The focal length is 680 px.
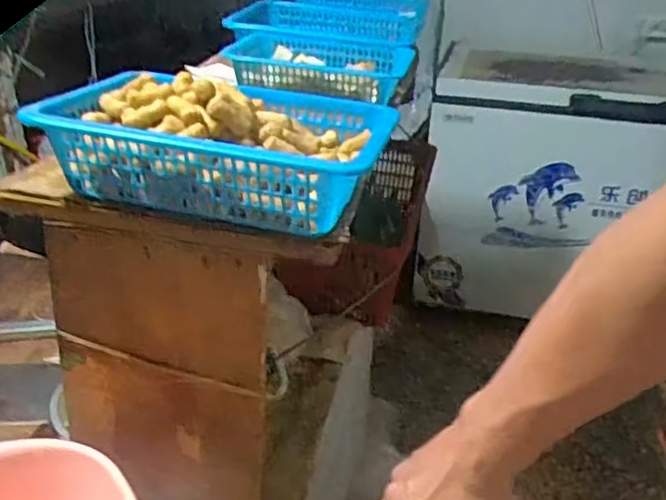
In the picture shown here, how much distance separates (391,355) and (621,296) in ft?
4.663

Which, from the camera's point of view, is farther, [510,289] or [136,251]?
[510,289]

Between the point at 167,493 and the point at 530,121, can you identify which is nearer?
the point at 167,493

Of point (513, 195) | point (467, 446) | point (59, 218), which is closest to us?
point (467, 446)

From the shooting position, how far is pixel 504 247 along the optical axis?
77.60 inches

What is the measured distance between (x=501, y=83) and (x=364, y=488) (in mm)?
1087

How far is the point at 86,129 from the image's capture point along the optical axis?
20.45 inches

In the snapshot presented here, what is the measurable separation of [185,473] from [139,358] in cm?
13.5

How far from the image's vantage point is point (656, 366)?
40.7cm

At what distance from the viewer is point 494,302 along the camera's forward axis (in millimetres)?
2056

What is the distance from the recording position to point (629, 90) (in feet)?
5.608

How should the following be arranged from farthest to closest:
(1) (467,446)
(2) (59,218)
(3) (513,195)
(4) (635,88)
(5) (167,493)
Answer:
1. (3) (513,195)
2. (4) (635,88)
3. (5) (167,493)
4. (2) (59,218)
5. (1) (467,446)

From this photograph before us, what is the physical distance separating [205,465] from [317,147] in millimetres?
327

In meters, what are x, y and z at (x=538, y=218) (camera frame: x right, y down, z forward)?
(0.585, -0.090, 1.934)

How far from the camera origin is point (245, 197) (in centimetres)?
53.5

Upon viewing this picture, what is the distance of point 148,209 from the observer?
0.564m

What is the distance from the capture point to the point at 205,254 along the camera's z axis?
57.7cm

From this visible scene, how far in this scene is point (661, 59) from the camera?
1.922 meters

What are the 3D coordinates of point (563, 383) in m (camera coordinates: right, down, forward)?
(0.147, 0.085, 0.432)

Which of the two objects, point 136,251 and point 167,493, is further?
point 167,493

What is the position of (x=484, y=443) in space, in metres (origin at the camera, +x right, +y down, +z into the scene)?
(0.106, 0.136, 0.477)

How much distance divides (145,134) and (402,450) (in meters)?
1.411

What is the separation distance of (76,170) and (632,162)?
1591 mm
